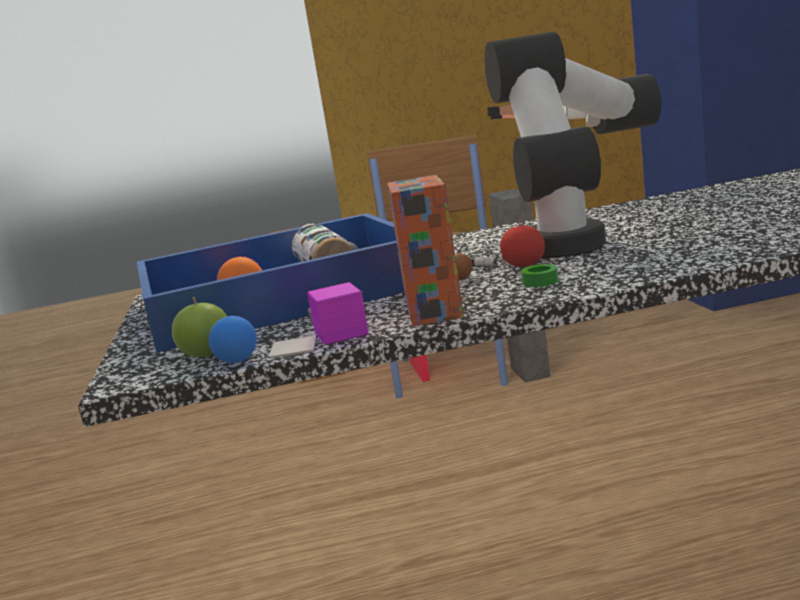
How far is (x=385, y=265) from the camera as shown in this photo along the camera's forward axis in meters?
1.159

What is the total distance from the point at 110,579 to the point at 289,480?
0.577 m

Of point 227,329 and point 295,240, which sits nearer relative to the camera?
point 227,329

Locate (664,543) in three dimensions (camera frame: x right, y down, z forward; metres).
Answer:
(0.603, 0.555, 1.860)

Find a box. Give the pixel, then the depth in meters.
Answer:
(426, 249), 0.991 meters

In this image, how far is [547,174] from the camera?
1206 mm

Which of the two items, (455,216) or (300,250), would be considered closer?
(300,250)

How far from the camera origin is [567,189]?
122.6 centimetres

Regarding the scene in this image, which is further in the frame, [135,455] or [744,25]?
[744,25]

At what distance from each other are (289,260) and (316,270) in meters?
0.291

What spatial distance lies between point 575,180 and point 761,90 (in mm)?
2283

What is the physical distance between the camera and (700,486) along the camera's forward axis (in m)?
2.066

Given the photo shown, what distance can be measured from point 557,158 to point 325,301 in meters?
0.443

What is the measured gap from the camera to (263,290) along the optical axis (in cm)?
110.9

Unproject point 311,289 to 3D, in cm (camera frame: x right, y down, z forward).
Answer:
(-12.3, -1.5, 113.0)

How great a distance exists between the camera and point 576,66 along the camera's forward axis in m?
1.380

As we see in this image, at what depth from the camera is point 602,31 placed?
14.359 ft

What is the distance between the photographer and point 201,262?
4.460 ft
